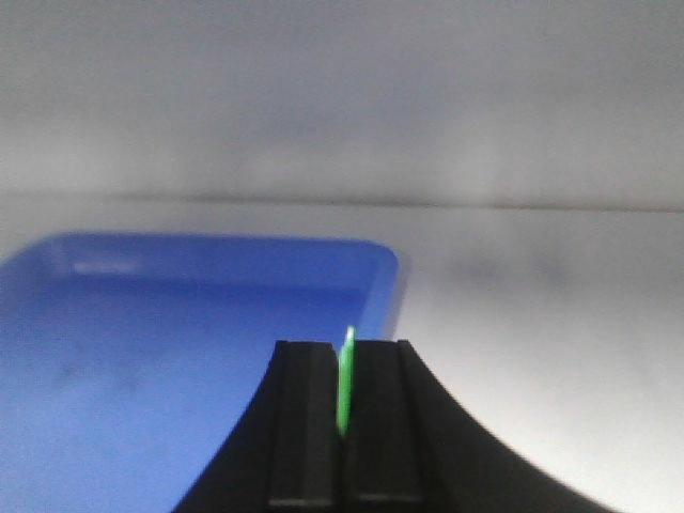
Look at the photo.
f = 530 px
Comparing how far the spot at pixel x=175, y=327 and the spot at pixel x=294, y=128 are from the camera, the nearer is the spot at pixel x=175, y=327.
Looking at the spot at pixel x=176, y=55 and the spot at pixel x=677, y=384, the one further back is the spot at pixel x=176, y=55.
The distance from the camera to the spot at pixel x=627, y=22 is 0.41 metres.
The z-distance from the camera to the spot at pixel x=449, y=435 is 0.08 metres.
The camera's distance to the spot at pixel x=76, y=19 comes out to 0.54 metres.
